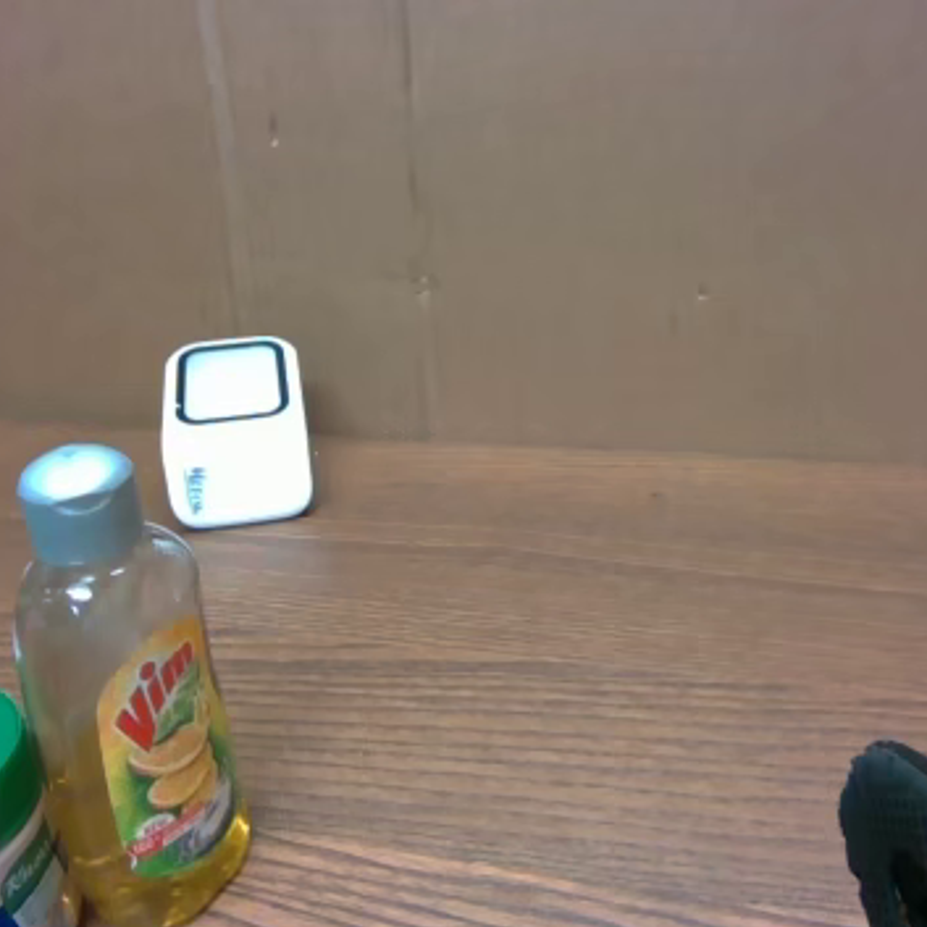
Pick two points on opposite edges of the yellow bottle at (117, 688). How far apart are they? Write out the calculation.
Actual size ≈ 5.4 cm
Opposite edges: (28, 707), (210, 669)
Apparent size = √((210 - 28)² + (707 - 669)²) = 186 px
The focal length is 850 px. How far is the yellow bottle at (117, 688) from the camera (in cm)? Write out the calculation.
Distance from the camera = focal length × actual size / apparent size = 850 × 5.4 / 186 = 24.7 cm
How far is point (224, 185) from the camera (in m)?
0.613
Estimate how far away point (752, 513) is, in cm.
52.8
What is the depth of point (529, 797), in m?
0.333
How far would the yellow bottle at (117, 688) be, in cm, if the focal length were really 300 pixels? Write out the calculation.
Distance from the camera = focal length × actual size / apparent size = 300 × 5.4 / 186 = 8.7 cm
